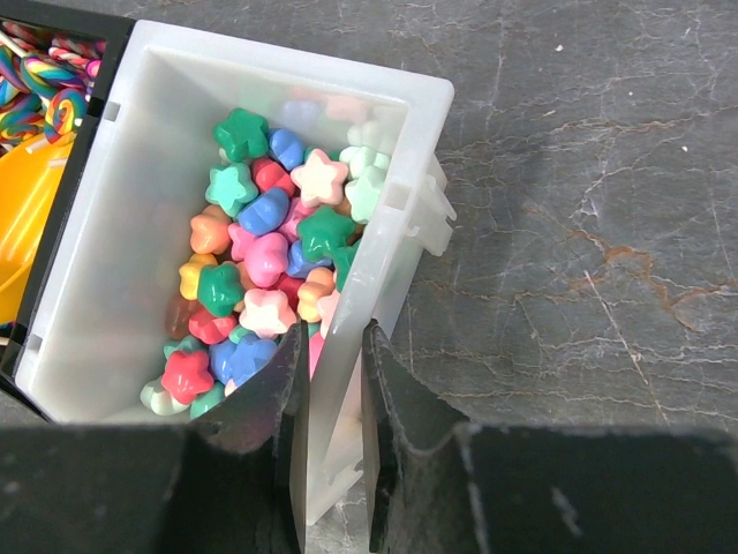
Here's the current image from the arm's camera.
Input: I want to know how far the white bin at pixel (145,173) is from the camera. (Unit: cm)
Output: 19 centimeters
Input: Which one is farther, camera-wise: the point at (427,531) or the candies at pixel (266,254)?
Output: the candies at pixel (266,254)
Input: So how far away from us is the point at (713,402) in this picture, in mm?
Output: 180 millimeters
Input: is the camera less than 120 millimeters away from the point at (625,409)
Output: no
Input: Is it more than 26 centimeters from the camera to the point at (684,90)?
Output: no
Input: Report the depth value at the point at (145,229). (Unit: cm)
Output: 20 centimeters
